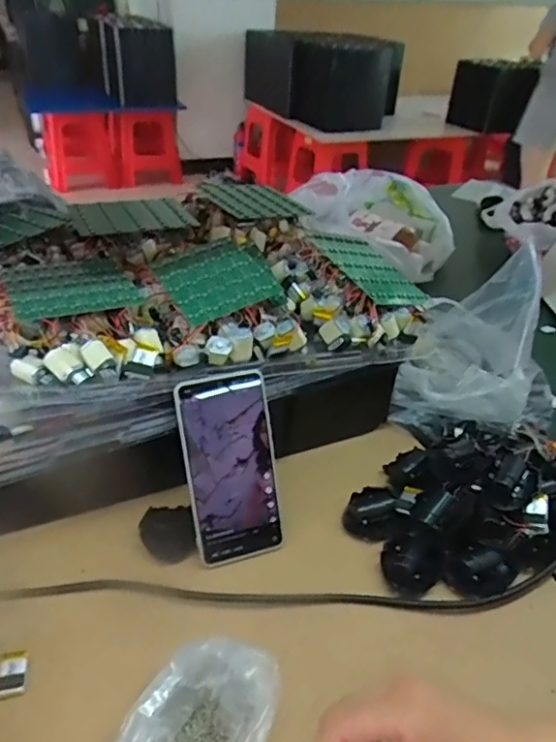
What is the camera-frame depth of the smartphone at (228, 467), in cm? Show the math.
Edges: (214, 375), (244, 559)
Physical span parallel to the image plane: about 16.4 cm
Apparent span = sqrt((244 - 214)^2 + (559 - 375)^2) = 186 px
Focal length: about 570 px
Distance = focal length * physical span / apparent span = 570 * 16.4 / 186 = 50.3 cm
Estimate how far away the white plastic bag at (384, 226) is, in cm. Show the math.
Edges: (311, 177), (452, 252)
Physical span parallel to the image plane: about 32.0 cm
Apparent span = sqrt((452 - 311)^2 + (252 - 177)^2) = 160 px
Distance = focal length * physical span / apparent span = 570 * 32.0 / 160 = 114.0 cm
